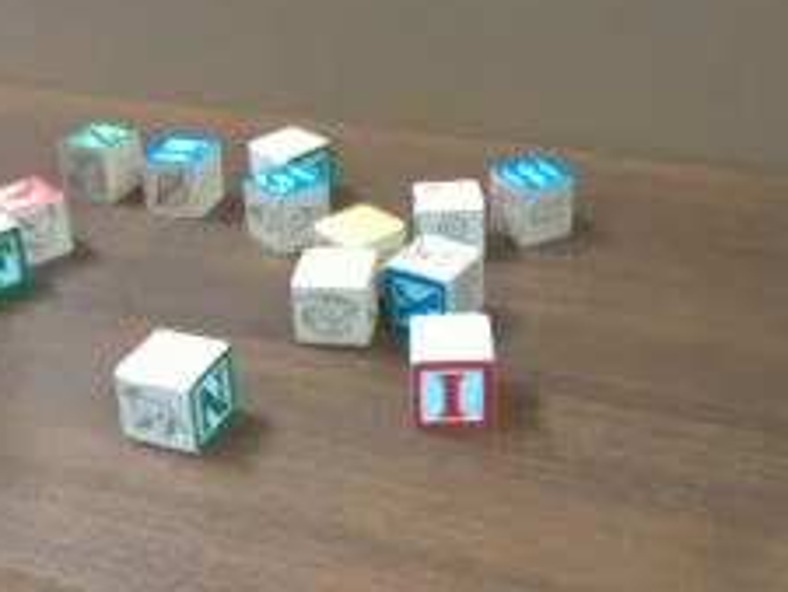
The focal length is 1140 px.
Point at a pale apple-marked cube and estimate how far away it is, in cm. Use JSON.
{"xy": [337, 274], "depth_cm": 45.5}
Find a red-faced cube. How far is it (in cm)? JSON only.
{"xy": [36, 204], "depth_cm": 51.9}
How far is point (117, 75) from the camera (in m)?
0.72
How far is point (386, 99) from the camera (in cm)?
67.0
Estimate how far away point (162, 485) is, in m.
0.39
